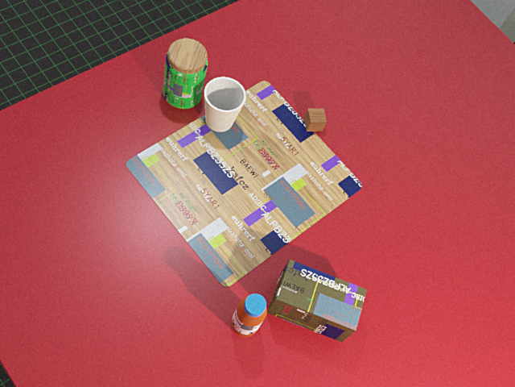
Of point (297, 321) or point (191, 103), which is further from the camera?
point (191, 103)

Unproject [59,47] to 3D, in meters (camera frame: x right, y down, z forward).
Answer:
(-0.615, -0.455, 2.063)

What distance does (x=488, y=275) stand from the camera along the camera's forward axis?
112.4 centimetres

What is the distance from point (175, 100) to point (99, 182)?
0.638 feet

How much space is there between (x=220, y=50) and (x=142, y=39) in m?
0.972

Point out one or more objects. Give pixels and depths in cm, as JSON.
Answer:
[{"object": "bottle", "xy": [249, 315], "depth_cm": 93.2}, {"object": "cube", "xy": [315, 119], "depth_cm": 116.7}]

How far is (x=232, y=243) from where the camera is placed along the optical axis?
1065mm

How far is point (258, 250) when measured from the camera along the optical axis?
1.068 metres

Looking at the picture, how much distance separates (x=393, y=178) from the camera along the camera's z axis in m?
1.178

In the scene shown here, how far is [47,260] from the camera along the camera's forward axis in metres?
1.001

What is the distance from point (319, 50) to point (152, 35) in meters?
1.010

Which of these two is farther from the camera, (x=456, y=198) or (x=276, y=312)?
(x=456, y=198)

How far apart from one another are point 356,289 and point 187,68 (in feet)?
1.433

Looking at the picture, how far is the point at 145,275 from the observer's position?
1018 mm

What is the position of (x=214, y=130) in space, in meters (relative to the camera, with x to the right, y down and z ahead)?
(-0.075, -0.110, 1.153)

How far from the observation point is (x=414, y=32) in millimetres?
1346

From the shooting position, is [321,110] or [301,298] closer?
[301,298]

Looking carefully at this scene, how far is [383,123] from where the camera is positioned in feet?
4.030
